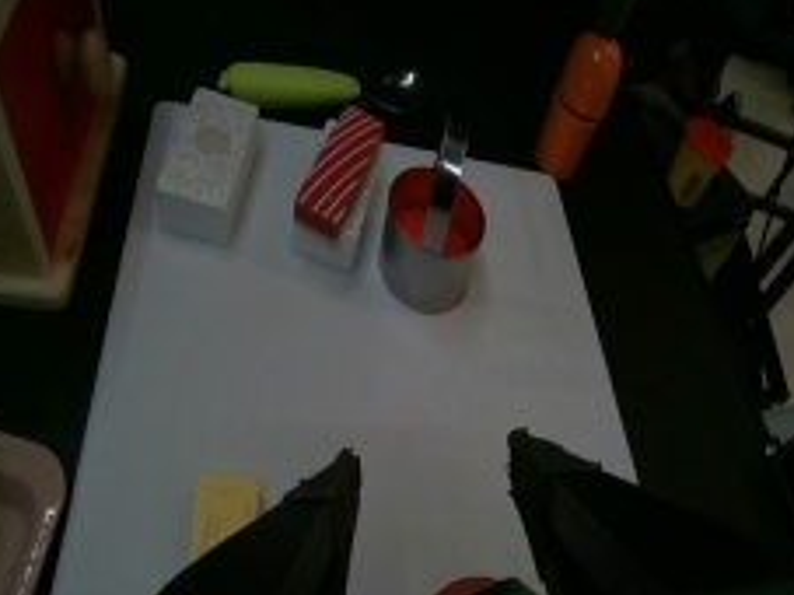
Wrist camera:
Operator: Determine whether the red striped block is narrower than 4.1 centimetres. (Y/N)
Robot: Y
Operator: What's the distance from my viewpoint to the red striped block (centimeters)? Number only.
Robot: 29
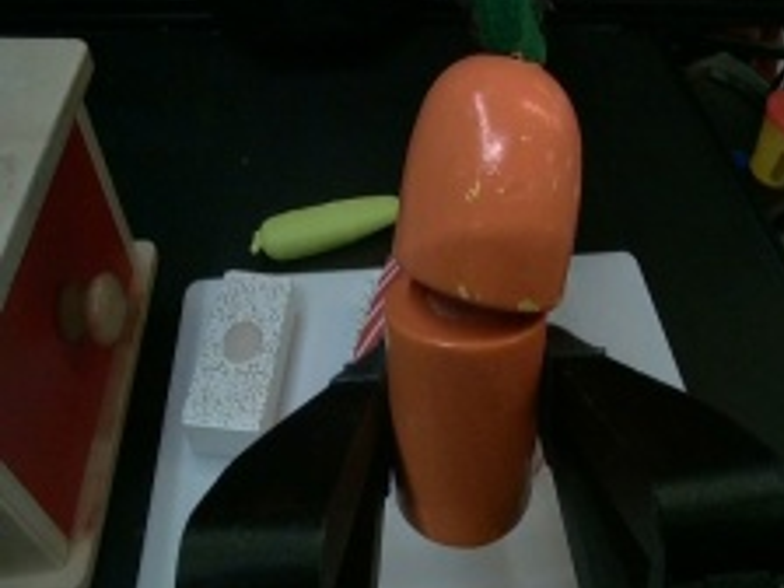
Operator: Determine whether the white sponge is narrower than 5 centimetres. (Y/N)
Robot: Y
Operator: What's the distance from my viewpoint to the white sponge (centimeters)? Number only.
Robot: 26
